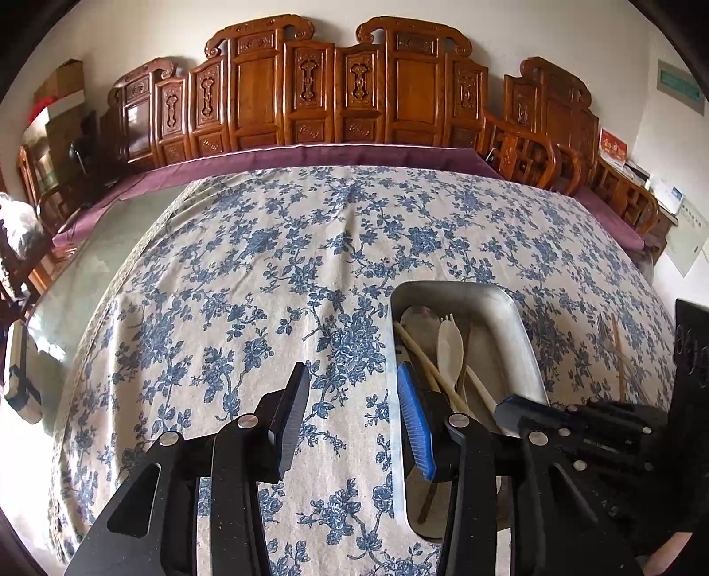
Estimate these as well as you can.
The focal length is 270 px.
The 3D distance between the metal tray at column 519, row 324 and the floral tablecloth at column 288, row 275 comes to 26 cm.
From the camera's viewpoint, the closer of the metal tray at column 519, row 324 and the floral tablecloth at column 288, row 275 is the metal tray.
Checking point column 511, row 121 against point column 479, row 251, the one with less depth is point column 479, row 251.
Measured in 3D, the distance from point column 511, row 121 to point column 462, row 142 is 31 cm.
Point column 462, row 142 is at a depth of 104 cm.
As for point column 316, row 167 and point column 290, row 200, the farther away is point column 316, row 167.
